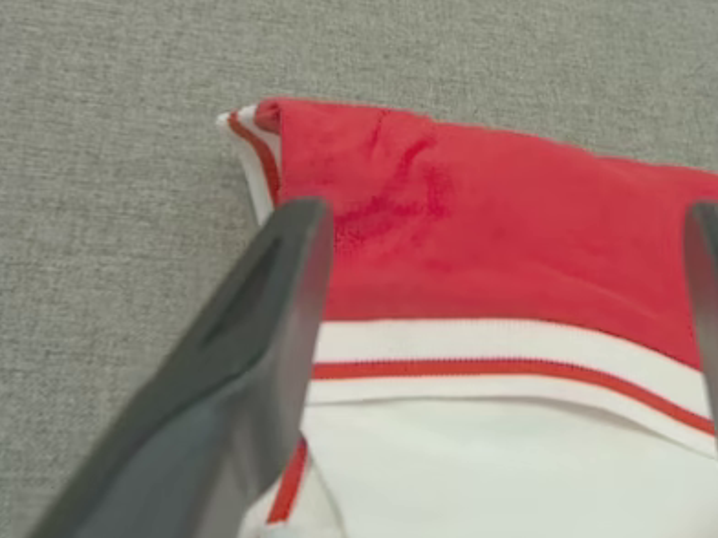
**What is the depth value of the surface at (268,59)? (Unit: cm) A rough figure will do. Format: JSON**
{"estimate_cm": 25}

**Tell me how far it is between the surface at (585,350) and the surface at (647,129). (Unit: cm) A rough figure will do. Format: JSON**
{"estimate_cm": 10}

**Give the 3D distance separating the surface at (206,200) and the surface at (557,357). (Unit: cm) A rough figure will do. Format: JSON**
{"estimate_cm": 9}

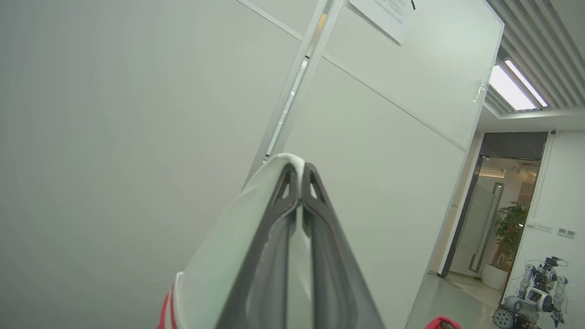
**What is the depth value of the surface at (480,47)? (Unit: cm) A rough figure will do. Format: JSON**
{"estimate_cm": 106}

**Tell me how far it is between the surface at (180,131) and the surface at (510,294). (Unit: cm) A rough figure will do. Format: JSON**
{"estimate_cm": 396}

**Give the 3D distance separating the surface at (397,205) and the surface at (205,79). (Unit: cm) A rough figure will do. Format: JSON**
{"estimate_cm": 92}

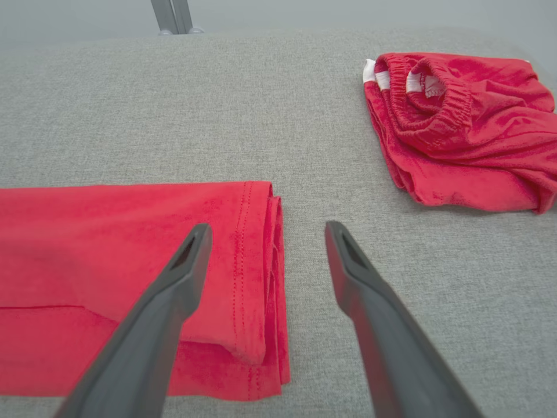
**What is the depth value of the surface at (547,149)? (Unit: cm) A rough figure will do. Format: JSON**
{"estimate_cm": 20}

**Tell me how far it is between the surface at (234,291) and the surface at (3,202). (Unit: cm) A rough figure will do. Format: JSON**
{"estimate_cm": 18}

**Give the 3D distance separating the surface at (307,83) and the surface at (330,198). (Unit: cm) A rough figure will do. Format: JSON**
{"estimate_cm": 14}

